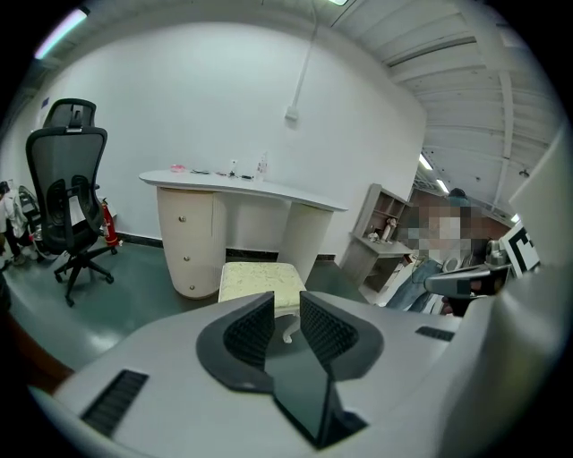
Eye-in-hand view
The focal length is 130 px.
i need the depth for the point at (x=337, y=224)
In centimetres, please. about 133.3 centimetres
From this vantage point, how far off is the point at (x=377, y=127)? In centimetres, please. about 102.1 centimetres
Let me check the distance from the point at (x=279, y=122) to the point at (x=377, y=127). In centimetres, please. about 101.1 centimetres
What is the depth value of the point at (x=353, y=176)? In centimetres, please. about 116.9 centimetres
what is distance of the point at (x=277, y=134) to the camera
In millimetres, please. about 878 millimetres
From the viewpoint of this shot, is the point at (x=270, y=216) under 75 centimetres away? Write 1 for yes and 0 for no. 0
